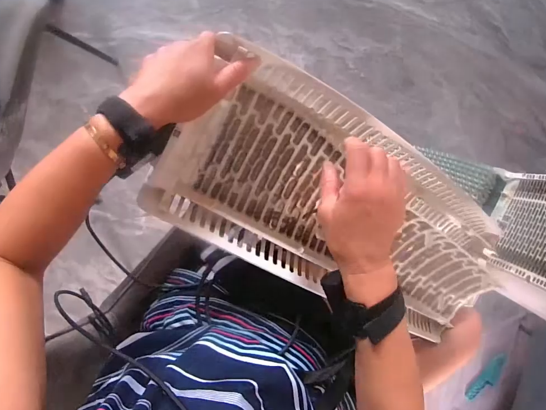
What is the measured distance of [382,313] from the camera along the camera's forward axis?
30.5 cm

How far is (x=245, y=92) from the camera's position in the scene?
0.378 m

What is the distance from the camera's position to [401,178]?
0.331 metres

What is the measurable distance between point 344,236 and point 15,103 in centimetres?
57.2

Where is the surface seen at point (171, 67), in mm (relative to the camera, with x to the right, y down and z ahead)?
(-88, -127, 286)

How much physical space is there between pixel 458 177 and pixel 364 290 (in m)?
0.425

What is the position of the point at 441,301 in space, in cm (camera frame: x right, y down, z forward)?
(26.8, 14.4, 47.2)

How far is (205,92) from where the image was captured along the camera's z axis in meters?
0.291

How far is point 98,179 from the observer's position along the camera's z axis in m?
0.269

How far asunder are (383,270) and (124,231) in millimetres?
851

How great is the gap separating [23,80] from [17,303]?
0.487 metres

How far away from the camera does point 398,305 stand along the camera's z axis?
0.315 meters

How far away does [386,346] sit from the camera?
0.294 meters

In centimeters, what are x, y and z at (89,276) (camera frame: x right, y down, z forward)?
(-57.3, 23.2, 95.7)

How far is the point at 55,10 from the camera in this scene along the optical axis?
888 mm

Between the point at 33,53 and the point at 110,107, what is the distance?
1.372ft

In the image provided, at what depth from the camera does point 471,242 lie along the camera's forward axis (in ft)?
1.670
